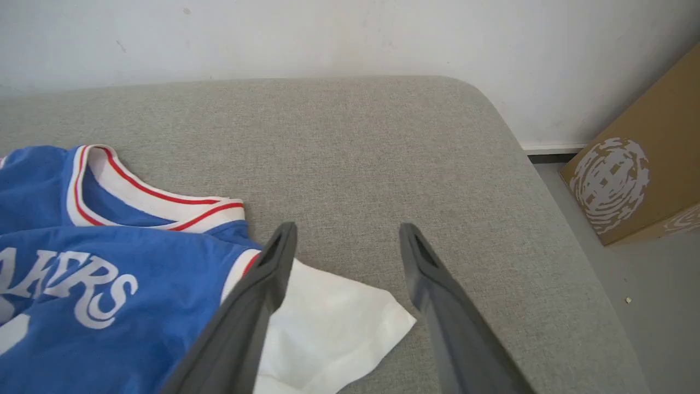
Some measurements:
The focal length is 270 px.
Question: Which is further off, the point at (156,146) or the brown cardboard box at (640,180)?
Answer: The brown cardboard box at (640,180)

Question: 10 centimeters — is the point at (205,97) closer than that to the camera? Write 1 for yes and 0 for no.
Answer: 0

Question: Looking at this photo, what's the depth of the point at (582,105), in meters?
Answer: 0.615 meters

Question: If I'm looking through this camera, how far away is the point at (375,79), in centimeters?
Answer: 39.9 centimeters

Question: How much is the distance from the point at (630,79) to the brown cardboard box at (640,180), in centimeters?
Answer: 22.4 centimeters

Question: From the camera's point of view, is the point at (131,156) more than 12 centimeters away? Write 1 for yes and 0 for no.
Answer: 1

